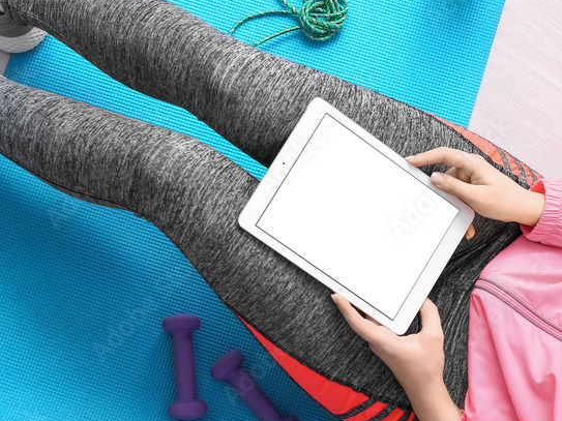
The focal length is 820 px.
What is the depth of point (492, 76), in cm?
115.9
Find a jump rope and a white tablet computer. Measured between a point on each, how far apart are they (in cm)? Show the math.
Jump rope: at (313, 4), depth ≈ 113.1 cm
White tablet computer: at (357, 216), depth ≈ 87.2 cm
Difference in the image plane ≈ 27.8 cm
Depth difference = 113.1 − 87.2 = 25.9 cm
Total distance = √(difference in the image plane² + depth difference²) = √(27.8² + 25.9²) = 38.0 cm
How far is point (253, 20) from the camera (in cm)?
114.7
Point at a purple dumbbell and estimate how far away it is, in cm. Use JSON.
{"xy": [184, 367], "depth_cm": 105.7}
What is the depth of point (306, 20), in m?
1.123
